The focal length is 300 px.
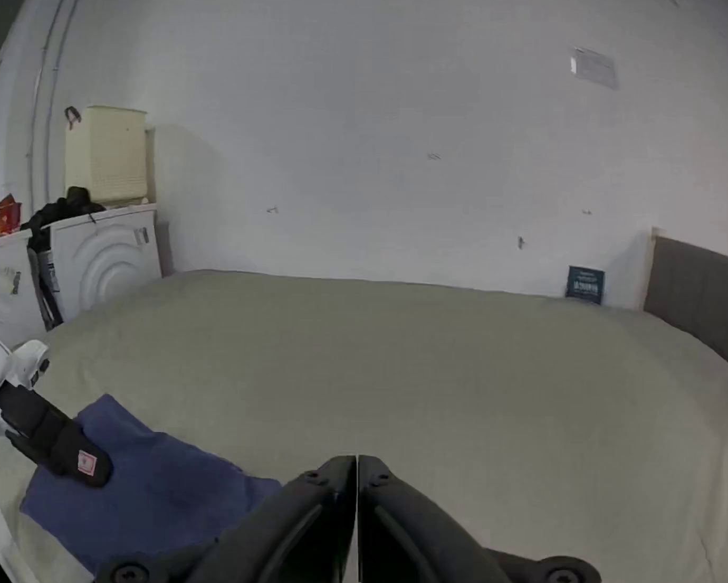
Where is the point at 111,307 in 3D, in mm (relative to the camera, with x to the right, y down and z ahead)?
(-853, 25, 777)

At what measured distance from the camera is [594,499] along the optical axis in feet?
0.694

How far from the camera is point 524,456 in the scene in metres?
0.292

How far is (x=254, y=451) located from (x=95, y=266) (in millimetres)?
1101

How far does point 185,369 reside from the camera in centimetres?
46.3

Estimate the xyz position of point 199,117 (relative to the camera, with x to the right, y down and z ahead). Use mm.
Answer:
(-747, -833, 1120)

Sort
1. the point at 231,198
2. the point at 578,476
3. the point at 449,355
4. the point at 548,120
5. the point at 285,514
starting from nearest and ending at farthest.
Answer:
the point at 285,514
the point at 578,476
the point at 449,355
the point at 548,120
the point at 231,198

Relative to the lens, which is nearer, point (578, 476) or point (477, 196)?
point (578, 476)

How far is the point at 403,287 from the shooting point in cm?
100.3

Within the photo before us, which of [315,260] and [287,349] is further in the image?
[315,260]

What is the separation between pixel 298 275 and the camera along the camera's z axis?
4.029 ft

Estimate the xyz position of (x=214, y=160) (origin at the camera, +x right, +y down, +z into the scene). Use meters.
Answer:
(-0.657, -0.602, 1.165)

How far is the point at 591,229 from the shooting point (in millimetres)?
938

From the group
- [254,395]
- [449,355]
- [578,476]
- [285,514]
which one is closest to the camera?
[285,514]

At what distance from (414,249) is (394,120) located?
0.490 metres

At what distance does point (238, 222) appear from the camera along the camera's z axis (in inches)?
47.93

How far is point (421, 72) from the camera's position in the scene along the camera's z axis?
92.4 cm

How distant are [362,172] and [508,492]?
41.91 inches

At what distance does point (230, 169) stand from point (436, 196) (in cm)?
86.2

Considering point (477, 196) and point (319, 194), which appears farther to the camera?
point (319, 194)

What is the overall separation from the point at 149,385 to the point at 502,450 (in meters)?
0.546

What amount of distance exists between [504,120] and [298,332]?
3.306ft

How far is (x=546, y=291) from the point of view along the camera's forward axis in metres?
1.039
